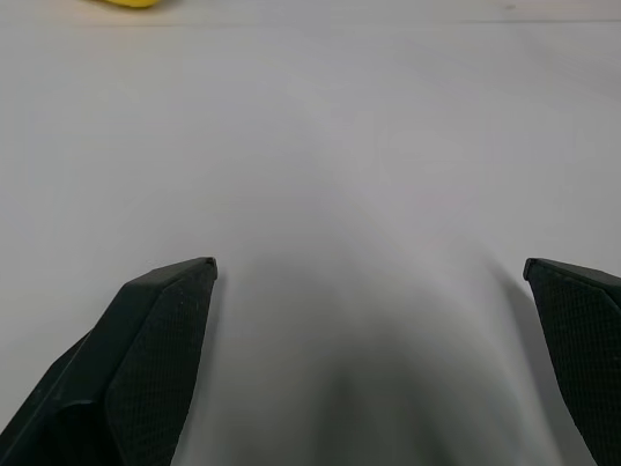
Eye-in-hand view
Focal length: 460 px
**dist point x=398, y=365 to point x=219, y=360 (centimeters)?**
4.1 cm

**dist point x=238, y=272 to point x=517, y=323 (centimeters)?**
7.2 cm

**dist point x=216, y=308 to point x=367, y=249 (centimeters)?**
4.5 cm

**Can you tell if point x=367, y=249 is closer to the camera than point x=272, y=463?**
no

